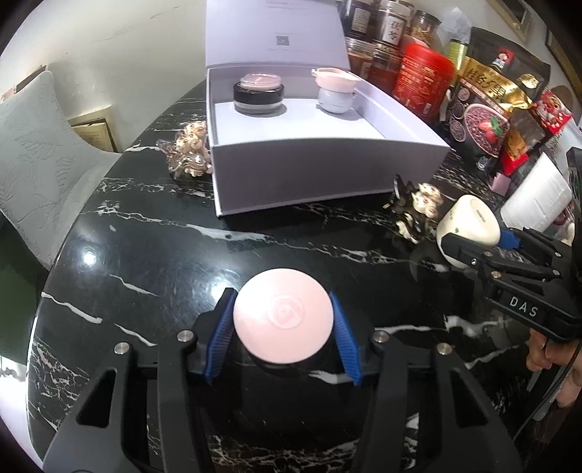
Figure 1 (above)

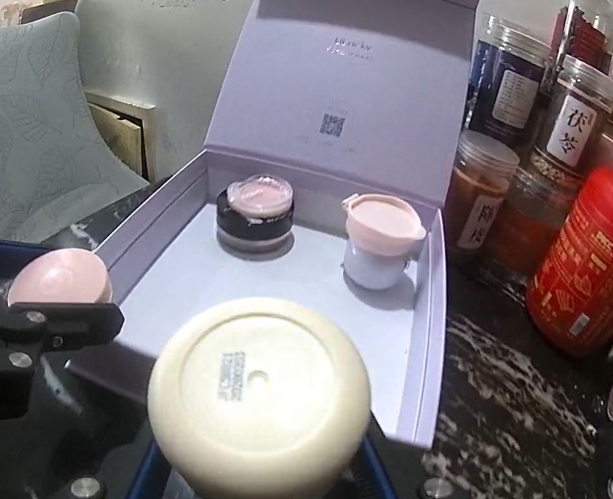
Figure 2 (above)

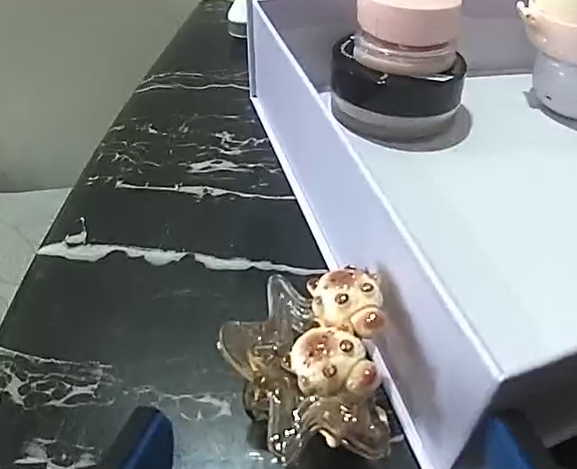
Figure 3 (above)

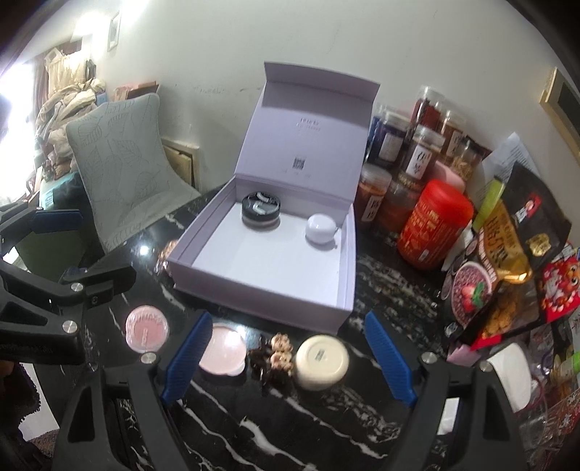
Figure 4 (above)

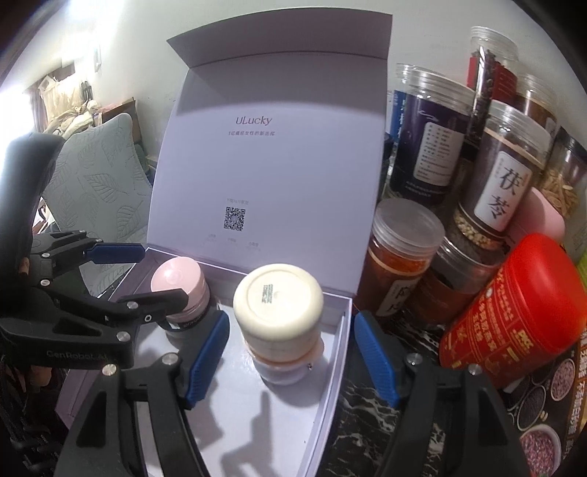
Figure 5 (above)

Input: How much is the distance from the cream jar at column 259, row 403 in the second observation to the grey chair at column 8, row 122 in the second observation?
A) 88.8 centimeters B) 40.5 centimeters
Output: A
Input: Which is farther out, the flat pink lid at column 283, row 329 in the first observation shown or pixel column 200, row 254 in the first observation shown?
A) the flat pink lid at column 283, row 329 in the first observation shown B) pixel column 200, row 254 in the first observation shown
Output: B
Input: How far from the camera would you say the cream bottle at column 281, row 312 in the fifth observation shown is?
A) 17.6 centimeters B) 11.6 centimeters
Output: B
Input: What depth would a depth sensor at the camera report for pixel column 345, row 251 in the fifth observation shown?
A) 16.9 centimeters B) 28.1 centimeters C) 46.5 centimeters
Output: A
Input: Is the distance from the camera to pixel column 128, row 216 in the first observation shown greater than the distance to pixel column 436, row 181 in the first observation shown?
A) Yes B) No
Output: B
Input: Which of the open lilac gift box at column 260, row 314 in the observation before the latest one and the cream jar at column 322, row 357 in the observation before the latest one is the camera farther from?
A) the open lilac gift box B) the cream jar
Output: A
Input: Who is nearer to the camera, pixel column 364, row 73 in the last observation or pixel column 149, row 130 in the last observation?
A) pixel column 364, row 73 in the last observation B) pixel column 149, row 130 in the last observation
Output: A
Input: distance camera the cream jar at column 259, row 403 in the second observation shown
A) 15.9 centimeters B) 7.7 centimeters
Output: B
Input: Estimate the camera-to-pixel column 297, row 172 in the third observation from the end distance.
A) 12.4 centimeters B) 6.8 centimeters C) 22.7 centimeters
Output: C
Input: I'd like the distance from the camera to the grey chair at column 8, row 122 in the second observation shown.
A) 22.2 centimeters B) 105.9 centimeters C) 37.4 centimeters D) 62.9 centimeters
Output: D
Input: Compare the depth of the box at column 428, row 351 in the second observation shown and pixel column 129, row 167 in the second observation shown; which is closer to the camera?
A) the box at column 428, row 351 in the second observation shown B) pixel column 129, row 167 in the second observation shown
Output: A
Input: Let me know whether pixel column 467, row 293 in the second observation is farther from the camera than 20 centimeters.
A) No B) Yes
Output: B
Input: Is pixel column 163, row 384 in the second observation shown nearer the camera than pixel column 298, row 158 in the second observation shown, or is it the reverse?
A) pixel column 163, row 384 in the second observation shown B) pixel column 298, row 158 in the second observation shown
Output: A
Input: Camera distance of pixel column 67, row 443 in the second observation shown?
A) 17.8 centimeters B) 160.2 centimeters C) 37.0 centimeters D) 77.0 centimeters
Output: A
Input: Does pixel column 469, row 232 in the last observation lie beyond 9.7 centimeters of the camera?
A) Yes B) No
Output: A
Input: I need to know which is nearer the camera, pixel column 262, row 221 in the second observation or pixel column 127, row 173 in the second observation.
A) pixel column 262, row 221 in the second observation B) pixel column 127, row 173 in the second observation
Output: A
